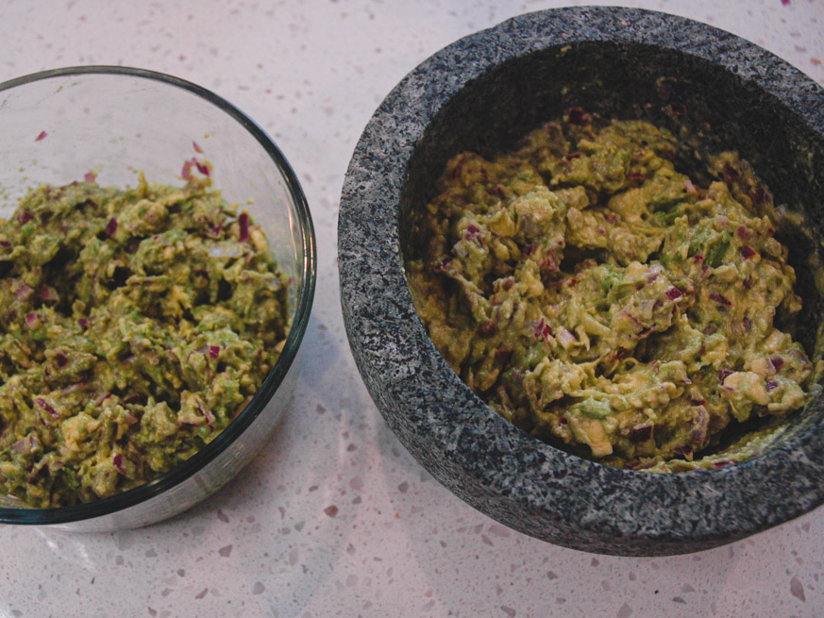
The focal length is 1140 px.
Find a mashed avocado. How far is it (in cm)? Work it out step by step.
Position in the image: (611, 292)
Opposite edges: (428, 206), (808, 388)
Size in the image = sqrt((808 - 428)^2 + (388 - 206)^2) = 421 px
Actual size: about 13.5 cm
Depth = focal length * actual size / size in the image = 1140 * 13.5 / 421 = 36.6 cm
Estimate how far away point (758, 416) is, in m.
0.354
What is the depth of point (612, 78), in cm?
39.1
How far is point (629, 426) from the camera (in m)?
0.341
